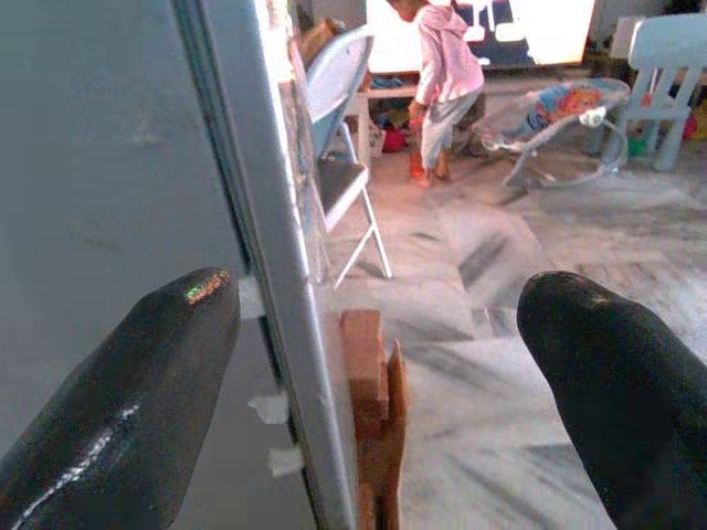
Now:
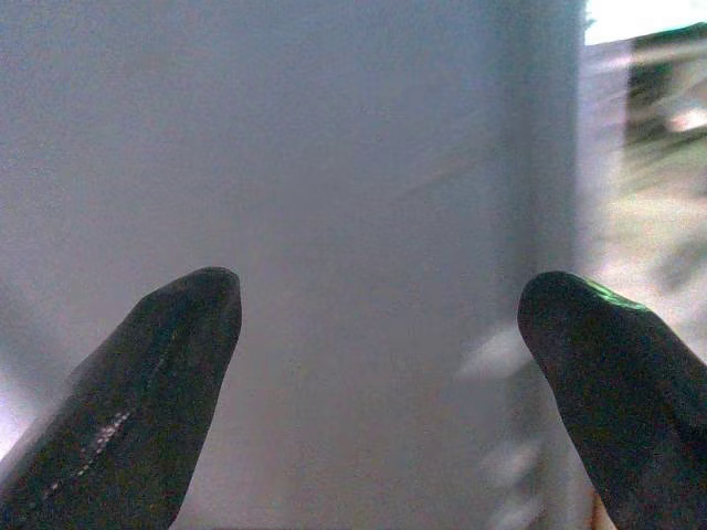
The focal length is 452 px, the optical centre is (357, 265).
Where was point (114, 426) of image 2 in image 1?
on the gripper
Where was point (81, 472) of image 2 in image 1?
on the gripper
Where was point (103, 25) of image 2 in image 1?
out of view
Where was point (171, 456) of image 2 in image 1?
on the gripper
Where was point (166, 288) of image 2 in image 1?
on the gripper
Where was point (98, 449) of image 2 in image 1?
on the gripper
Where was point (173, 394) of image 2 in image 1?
on the gripper
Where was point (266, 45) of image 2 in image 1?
out of view
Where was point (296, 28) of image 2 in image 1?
out of view
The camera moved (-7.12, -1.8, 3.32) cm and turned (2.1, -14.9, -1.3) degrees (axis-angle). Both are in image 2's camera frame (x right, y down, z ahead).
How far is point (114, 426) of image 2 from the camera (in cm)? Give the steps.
In image 1: it moves with the camera, so can't triangulate
Depth ≈ 5.7 cm
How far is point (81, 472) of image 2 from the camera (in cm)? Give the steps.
In image 1: it moves with the camera, so can't triangulate
Depth ≈ 5.4 cm
